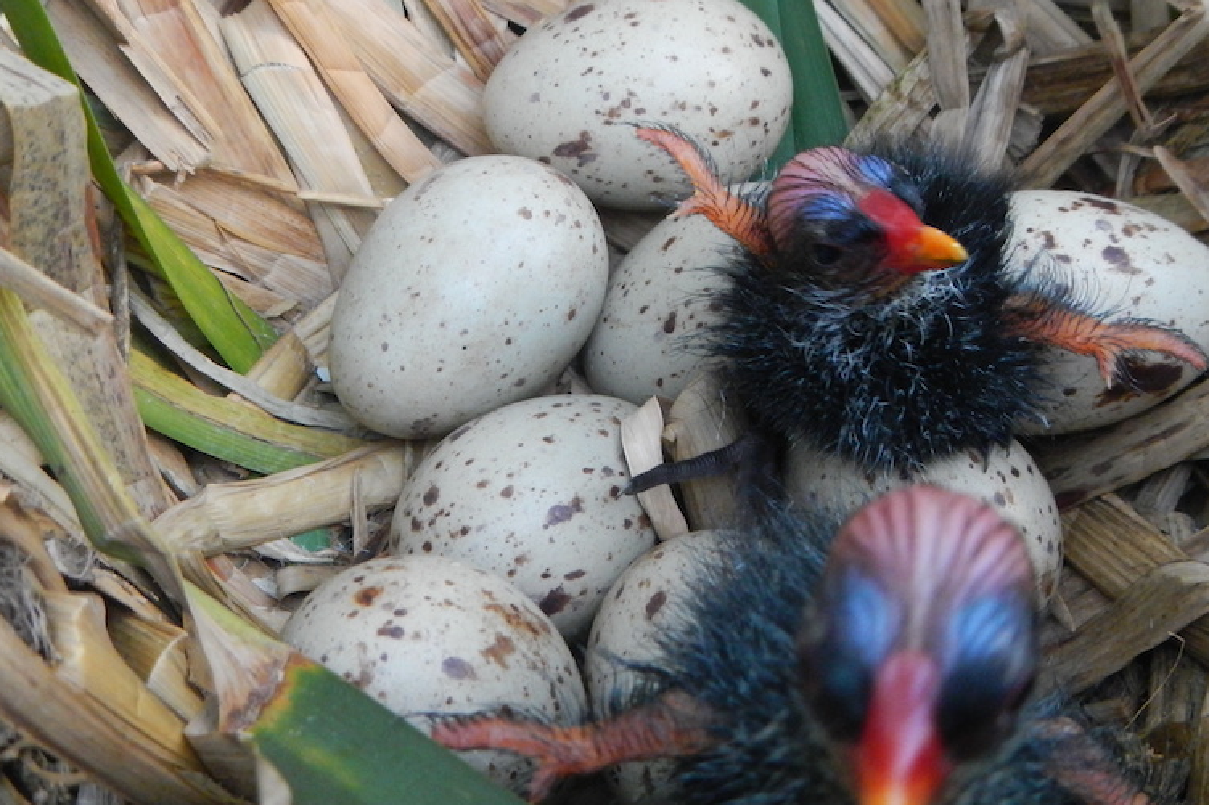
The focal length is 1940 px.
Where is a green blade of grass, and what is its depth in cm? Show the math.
Location: (225, 423)
Edges: (132, 389), (352, 450)
Size in the image = √((352 - 132)² + (450 - 389)²) = 228 px
Real size ≈ 3.2 cm
Depth = focal length · real size / size in the image = 1940 · 3.2 / 228 = 27.2 cm
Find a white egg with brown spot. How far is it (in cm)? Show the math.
Location: (645, 85)
Edges: (484, 108), (790, 73)
Size in the image = √((790 - 484)² + (108 - 73)²) = 308 px
Real size ≈ 4.4 cm
Depth = focal length · real size / size in the image = 1940 · 4.4 / 308 = 27.7 cm
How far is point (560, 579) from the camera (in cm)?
26.2
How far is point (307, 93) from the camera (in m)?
0.297
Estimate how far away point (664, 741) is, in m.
0.220
